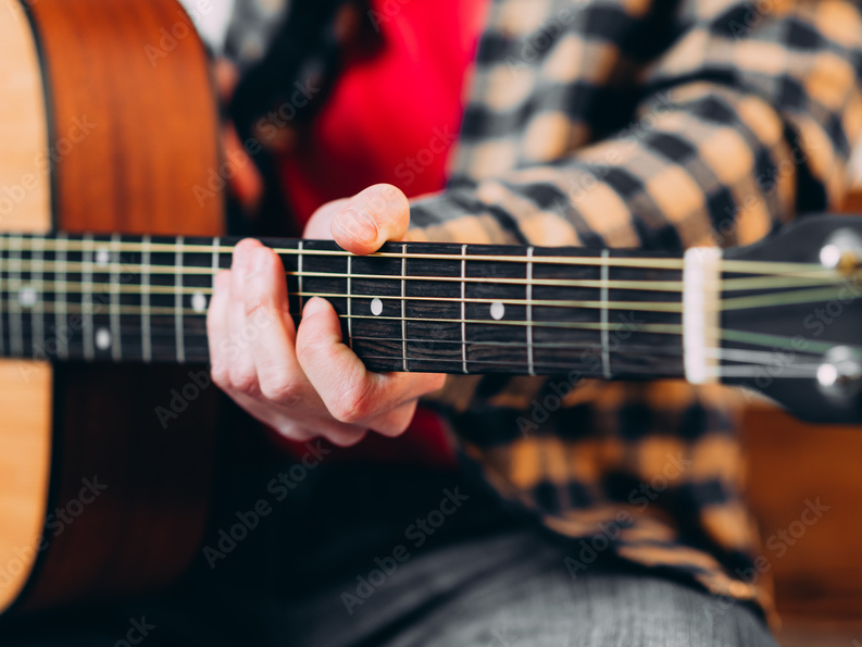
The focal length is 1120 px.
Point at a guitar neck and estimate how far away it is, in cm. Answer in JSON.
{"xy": [362, 293], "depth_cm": 40.7}
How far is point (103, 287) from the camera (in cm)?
48.0
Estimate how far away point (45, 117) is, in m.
0.523
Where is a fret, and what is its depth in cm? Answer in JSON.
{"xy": [463, 316], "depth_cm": 39.2}
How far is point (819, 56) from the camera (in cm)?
49.1
